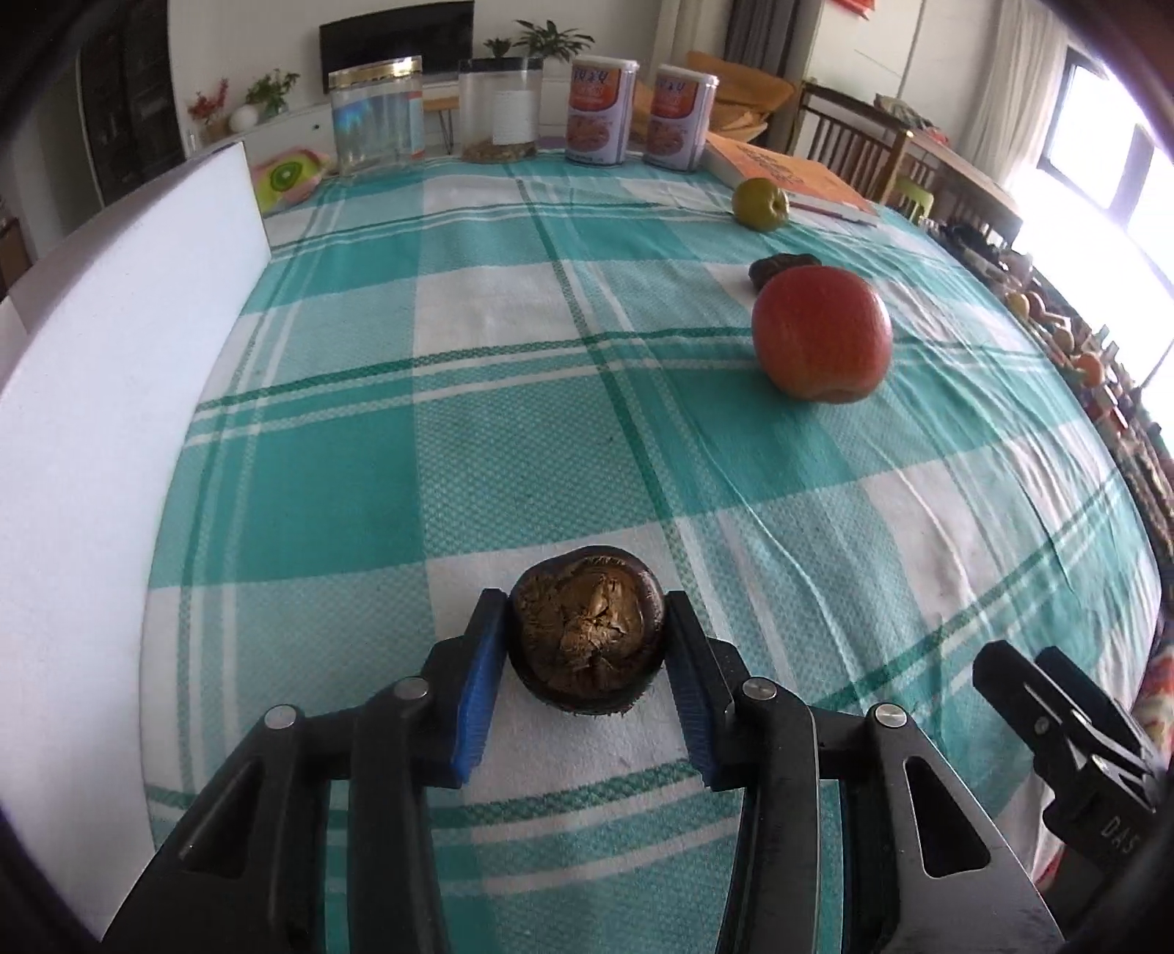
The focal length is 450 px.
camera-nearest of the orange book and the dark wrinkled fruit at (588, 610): The dark wrinkled fruit.
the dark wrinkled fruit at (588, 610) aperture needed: 1.4 inches.
